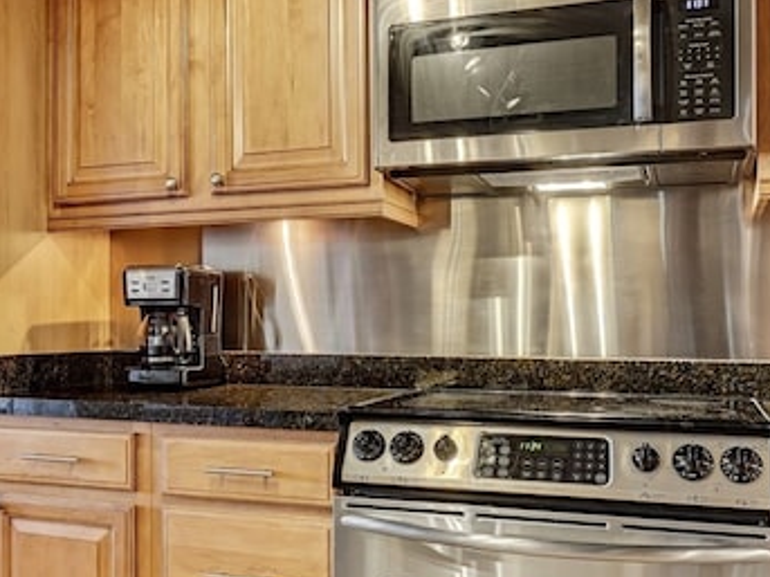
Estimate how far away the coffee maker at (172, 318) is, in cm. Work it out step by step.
Edges: (172, 265), (172, 387)
Actual span ≈ 34.2 cm
Span in the image = 387 − 265 = 122 px
Focal length ≈ 980 px
Depth = focal length × actual span / span in the image = 980 × 34.2 / 122 = 274.7 cm
